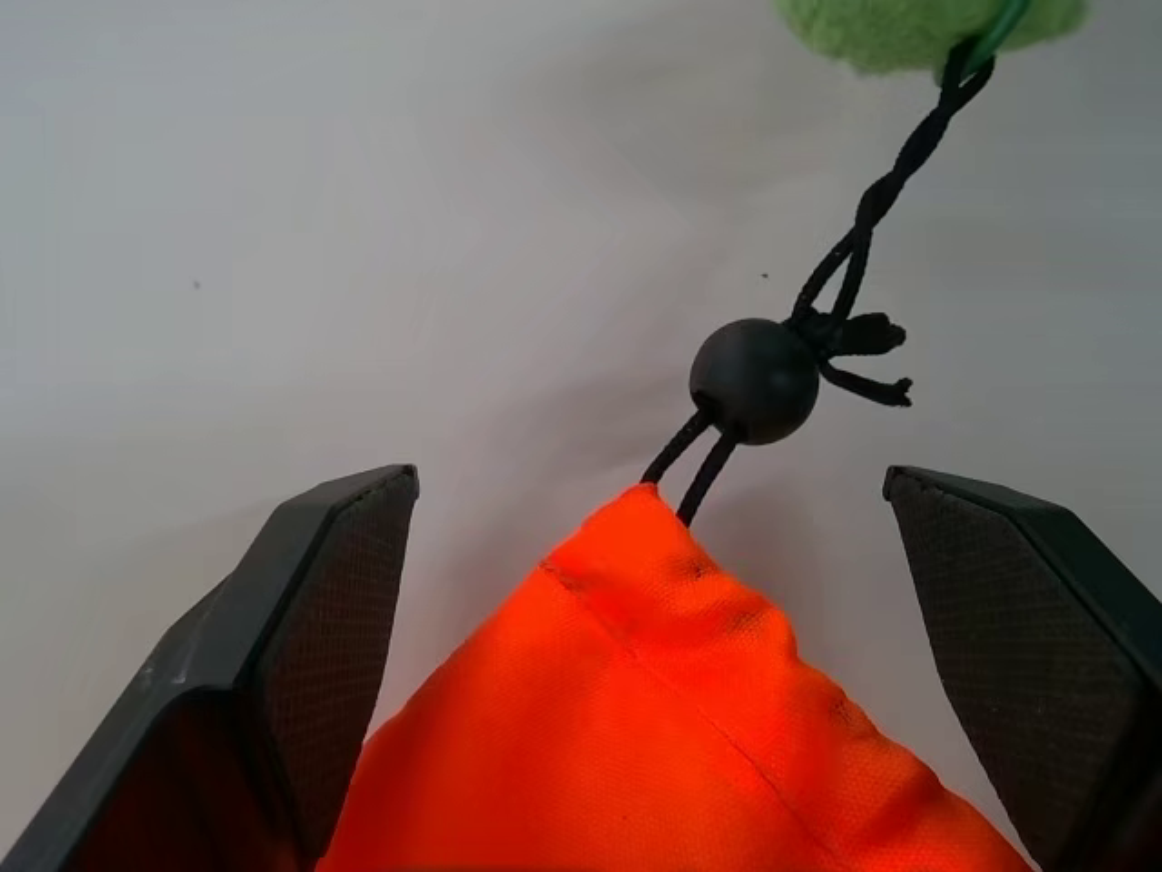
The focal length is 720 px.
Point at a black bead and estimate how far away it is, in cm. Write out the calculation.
Position in the image: (752, 373)
Edges: (711, 336), (800, 424)
Span in the image = √((800 − 711)² + (424 − 336)²) = 125 px
True span ≈ 1.8 cm
Distance from the camera = focal length × true span / span in the image = 720 × 1.8 / 125 = 10.4 cm
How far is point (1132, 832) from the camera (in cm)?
6.1
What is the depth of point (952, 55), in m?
0.111
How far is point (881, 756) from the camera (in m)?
0.082
